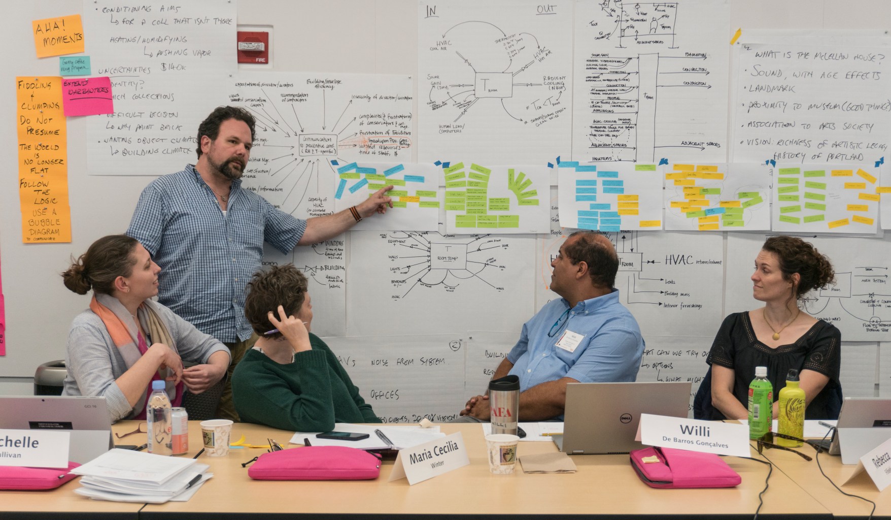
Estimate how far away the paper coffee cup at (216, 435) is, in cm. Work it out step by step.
Opposite edges: (216, 419), (216, 456)
Physical size ≈ 11.2 cm
Size in the image = 456 - 419 = 37 px
Focal length ≈ 670 px
Depth = focal length * physical size / size in the image = 670 * 11.2 / 37 = 202.8 cm
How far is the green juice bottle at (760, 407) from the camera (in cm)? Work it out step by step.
Opposite edges: (760, 366), (760, 437)
Physical size ≈ 23.4 cm
Size in the image = 437 - 366 = 71 px
Depth = focal length * physical size / size in the image = 670 * 23.4 / 71 = 220.8 cm
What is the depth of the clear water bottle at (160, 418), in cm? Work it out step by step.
Opposite edges: (158, 379), (160, 454)
Physical size ≈ 22.4 cm
Size in the image = sqrt((160 - 158)^2 + (454 - 379)^2) = 75 px
Depth = focal length * physical size / size in the image = 670 * 22.4 / 75 = 200.1 cm
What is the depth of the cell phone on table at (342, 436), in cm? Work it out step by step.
Opposite edges: (317, 434), (368, 437)
Physical size ≈ 16.6 cm
Size in the image = sqrt((368 - 317)^2 + (437 - 434)^2) = 51 px
Depth = focal length * physical size / size in the image = 670 * 16.6 / 51 = 218.1 cm
